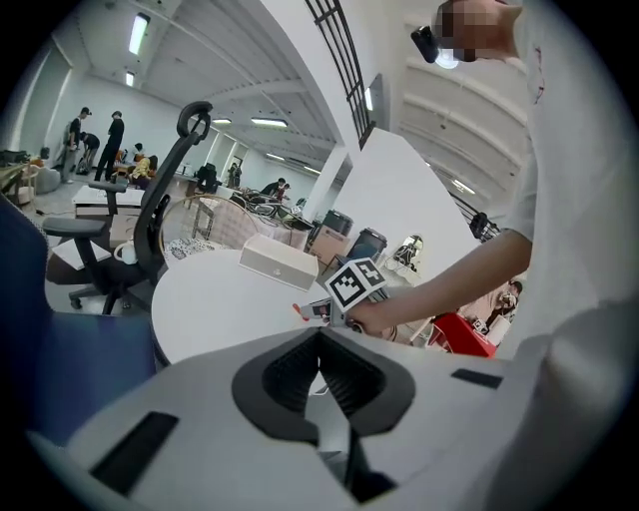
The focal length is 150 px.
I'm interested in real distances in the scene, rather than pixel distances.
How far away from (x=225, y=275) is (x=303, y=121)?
12.643ft

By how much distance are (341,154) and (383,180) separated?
1224mm

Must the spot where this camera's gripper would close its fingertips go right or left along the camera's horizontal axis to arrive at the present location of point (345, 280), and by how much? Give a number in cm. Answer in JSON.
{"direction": "right", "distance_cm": 4.0}

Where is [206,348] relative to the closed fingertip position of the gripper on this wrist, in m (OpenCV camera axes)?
(-0.193, 0.102, 0.081)

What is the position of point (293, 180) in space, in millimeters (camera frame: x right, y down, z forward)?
(-968, -2912, 5421)

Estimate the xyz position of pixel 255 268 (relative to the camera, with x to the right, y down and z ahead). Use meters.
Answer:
(-0.198, 0.043, 0.452)

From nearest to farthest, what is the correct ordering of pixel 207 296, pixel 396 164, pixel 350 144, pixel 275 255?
pixel 207 296, pixel 275 255, pixel 350 144, pixel 396 164

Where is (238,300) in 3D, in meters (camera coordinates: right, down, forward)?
(-0.188, 0.108, 0.323)

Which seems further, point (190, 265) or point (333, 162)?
point (333, 162)

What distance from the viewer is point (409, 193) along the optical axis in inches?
120.92

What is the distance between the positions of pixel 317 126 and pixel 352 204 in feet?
6.583

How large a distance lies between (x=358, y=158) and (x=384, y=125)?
2.775 metres

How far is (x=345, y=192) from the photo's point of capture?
361.0cm

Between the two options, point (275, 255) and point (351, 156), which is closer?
point (275, 255)

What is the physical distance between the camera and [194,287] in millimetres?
282

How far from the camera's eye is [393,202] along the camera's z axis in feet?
10.590

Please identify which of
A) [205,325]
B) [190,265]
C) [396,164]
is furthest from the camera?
[396,164]

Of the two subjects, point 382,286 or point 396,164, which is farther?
point 396,164

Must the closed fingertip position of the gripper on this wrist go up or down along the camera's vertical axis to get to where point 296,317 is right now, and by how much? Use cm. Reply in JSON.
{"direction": "down", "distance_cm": 10.7}

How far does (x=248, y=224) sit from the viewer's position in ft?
3.398

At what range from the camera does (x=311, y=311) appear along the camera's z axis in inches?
12.48

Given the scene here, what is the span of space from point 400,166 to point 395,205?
1004 millimetres

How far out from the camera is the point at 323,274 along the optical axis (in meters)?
2.486

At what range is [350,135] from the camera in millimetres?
2552

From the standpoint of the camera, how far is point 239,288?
0.358 metres

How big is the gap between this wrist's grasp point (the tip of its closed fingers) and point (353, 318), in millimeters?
179

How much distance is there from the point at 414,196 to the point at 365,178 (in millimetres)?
1255
